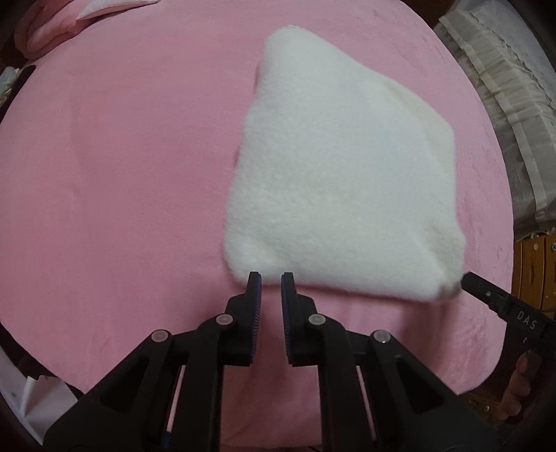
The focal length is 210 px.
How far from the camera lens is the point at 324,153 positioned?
7.72 inches

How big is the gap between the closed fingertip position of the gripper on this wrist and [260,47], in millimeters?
330

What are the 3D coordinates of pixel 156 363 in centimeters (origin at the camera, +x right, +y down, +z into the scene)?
(-3.8, 4.4, 5.0)

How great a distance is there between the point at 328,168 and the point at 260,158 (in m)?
0.06

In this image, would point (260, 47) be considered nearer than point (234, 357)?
No

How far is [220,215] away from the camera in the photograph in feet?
0.63

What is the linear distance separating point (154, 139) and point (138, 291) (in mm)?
162

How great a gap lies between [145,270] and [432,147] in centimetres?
39.4

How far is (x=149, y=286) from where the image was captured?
0.17 metres

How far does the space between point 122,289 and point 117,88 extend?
28.4cm

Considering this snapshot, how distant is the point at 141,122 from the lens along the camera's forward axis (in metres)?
0.20

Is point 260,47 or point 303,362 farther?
point 260,47

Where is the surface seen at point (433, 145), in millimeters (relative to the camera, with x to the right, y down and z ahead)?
(237, -120, 237)

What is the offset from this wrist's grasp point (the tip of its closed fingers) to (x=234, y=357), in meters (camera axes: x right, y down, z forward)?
(-0.014, 0.010, -0.069)

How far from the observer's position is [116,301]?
0.17 meters

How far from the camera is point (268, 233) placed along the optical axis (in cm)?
17.0

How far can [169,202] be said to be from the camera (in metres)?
0.19

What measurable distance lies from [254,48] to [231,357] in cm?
36.3

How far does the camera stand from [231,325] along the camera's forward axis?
0.07 metres

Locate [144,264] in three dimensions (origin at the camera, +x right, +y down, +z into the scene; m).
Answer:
(-0.125, 0.037, 0.175)

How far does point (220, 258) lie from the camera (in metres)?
0.18

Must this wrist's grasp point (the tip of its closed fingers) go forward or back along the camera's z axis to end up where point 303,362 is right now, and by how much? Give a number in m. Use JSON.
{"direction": "back", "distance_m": 0.066}

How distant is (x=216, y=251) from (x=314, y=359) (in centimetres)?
14.0
